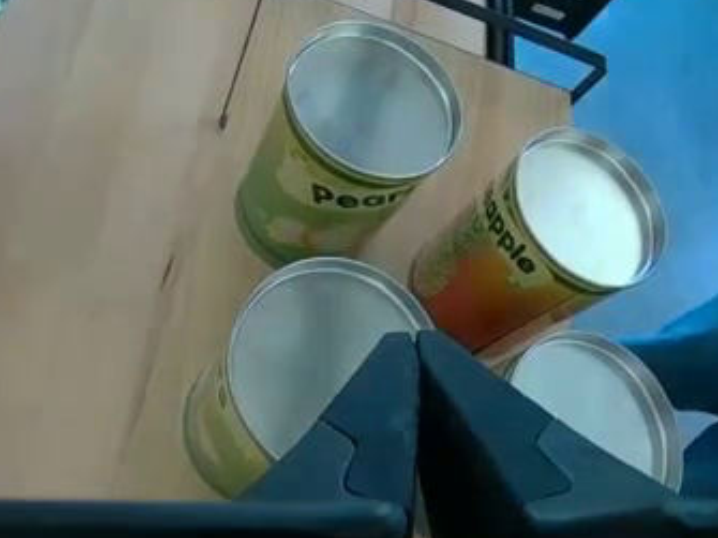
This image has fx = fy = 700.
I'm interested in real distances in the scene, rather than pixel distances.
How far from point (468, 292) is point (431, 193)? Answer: 9.0 cm.
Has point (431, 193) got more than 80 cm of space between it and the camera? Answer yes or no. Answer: No.
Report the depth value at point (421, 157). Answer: 25.3 cm.
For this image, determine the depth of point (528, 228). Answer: 25.0 cm.
